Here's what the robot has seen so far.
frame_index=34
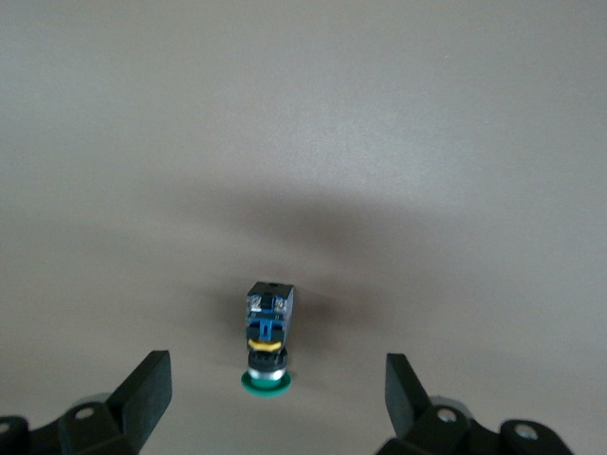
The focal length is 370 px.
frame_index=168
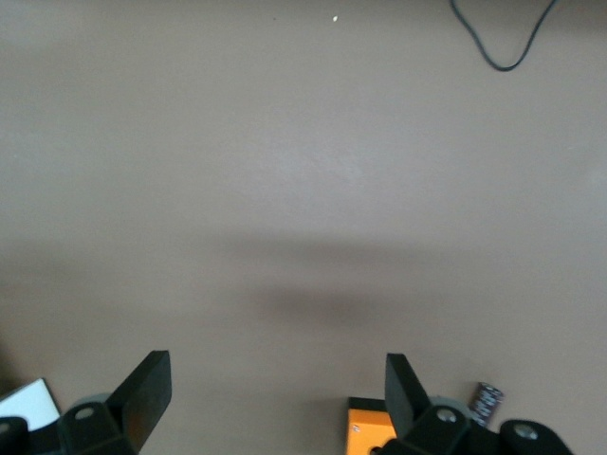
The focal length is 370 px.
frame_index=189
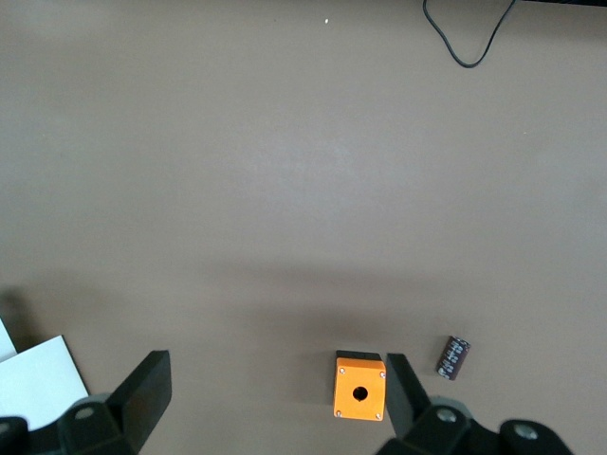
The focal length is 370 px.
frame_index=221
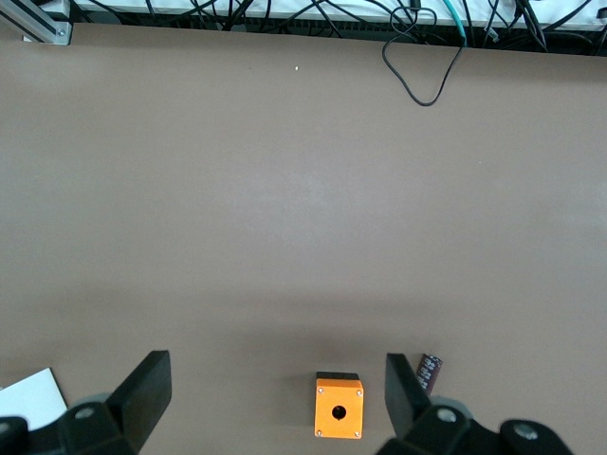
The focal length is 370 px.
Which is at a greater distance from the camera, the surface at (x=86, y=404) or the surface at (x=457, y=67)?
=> surface at (x=457, y=67)
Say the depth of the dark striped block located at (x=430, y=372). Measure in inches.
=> 23.2
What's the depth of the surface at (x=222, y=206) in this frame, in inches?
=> 24.7
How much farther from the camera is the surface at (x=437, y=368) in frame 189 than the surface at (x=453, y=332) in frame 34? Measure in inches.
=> 11.9
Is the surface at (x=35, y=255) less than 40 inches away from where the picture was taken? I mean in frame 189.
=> Yes
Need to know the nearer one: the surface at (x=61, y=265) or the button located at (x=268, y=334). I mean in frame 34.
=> button located at (x=268, y=334)
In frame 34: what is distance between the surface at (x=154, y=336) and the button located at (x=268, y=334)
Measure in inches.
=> 4.5
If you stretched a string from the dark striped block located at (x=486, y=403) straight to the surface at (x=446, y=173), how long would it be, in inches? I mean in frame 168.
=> 12.3
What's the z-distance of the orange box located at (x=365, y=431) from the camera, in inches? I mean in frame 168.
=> 18.2
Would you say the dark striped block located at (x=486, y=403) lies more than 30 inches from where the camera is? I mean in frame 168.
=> No
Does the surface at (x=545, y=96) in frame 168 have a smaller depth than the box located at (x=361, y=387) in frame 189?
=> Yes
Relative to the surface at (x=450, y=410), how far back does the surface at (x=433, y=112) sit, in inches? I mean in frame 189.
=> 18.2
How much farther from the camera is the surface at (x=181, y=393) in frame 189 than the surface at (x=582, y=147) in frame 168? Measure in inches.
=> 5.3
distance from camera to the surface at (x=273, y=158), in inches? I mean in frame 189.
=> 22.8
